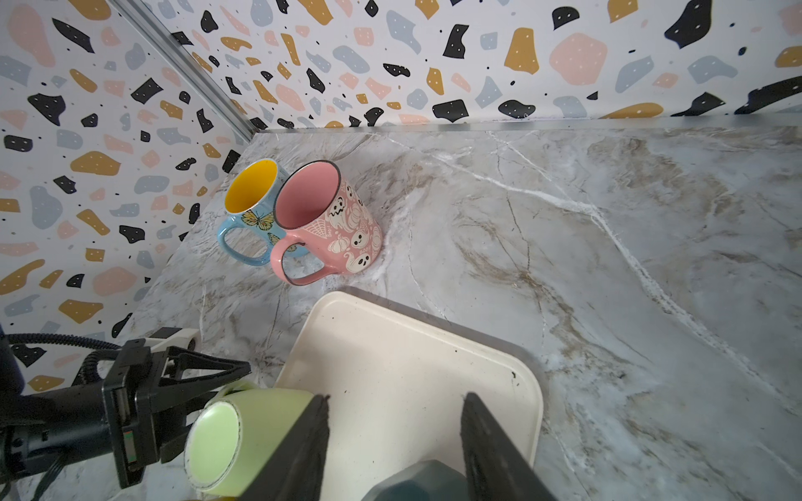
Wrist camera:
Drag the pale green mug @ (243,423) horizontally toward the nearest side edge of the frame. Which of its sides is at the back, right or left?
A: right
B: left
A
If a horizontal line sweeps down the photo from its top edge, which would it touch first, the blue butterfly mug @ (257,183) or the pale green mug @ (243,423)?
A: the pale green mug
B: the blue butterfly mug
B
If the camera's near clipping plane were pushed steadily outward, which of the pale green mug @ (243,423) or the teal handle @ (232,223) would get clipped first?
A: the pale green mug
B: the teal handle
A
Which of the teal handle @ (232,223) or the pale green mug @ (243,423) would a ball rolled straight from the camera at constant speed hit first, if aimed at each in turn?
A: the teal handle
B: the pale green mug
B
